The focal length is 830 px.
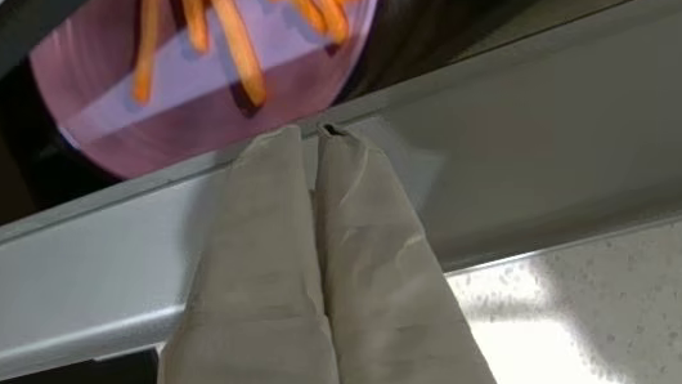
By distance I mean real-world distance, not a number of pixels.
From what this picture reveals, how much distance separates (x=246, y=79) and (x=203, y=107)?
0.027 meters

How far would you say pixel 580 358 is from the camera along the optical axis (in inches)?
15.88

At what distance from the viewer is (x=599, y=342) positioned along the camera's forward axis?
401mm

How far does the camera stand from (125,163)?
0.415 meters

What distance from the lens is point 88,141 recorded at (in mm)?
419

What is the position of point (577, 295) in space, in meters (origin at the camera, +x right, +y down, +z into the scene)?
(0.109, 0.049, 0.404)

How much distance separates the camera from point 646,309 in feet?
1.293

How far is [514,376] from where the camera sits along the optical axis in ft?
1.358

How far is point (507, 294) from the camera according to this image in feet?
1.360

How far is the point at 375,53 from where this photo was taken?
38.8 cm

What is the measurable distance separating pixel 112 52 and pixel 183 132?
0.058 m

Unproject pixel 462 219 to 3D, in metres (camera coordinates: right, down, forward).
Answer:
(0.021, 0.005, 0.148)

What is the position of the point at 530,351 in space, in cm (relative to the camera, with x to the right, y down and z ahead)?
(9.0, 7.7, 41.1)

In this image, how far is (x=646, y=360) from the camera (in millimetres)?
394
